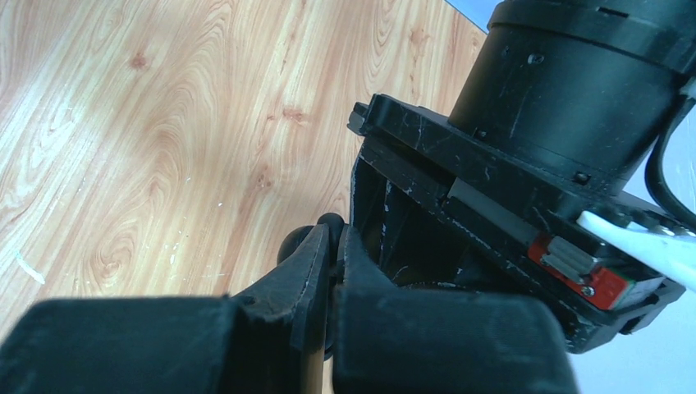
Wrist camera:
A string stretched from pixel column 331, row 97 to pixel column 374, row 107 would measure 35.1cm.
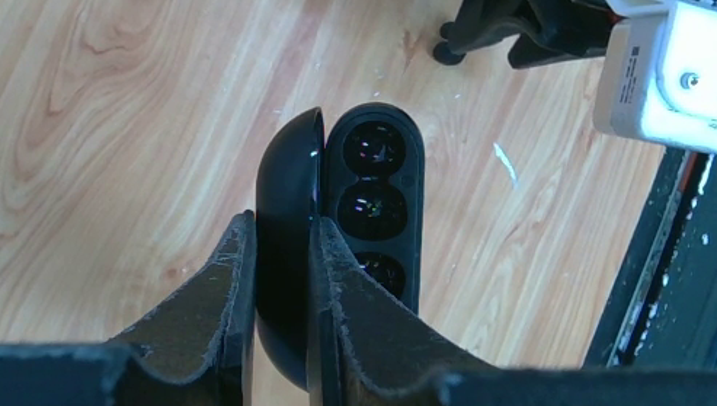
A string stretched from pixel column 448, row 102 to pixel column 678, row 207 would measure 19.6cm.
